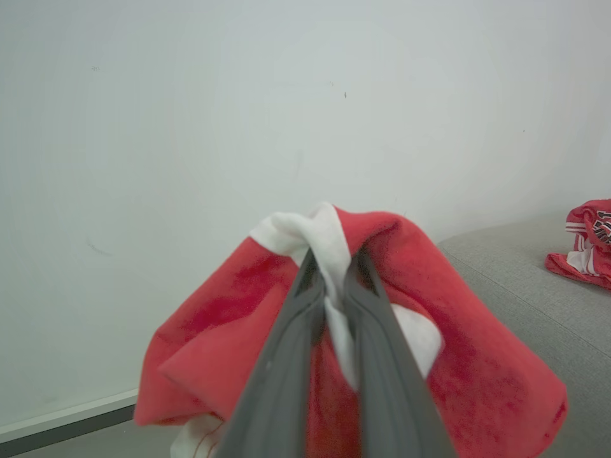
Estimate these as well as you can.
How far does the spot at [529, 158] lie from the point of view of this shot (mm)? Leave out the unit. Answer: 833
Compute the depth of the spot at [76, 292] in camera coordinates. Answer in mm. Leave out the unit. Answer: 473
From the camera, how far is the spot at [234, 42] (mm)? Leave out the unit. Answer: 428
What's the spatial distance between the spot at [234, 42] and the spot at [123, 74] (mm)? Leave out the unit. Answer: 147
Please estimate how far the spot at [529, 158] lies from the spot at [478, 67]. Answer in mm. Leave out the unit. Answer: 366
